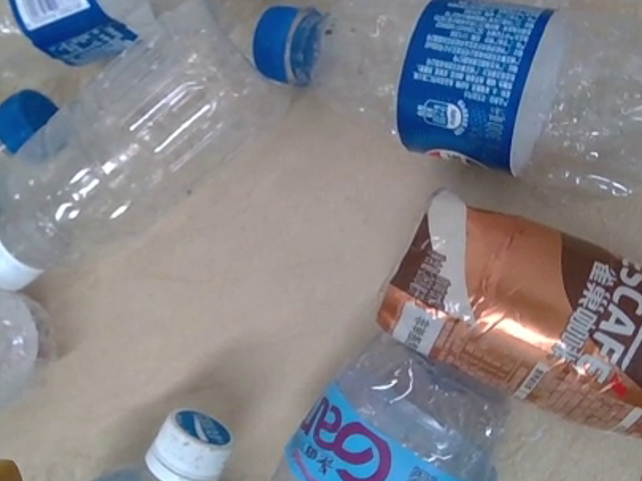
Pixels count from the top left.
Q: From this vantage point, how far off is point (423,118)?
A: Estimated at 0.214 m.
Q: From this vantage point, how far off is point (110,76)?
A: Estimated at 0.254 m.
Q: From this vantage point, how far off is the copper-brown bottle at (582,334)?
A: Estimated at 0.181 m.
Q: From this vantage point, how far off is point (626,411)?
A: Estimated at 0.183 m.
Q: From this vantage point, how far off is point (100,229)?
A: Estimated at 0.271 m.
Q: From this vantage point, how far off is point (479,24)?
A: Estimated at 0.204 m.
